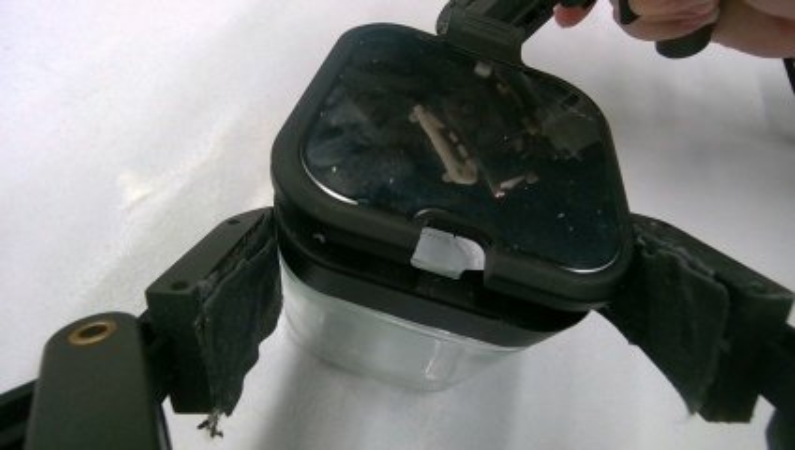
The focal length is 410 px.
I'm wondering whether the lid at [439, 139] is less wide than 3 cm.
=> no
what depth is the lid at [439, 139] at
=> Roughly 8.4 cm.
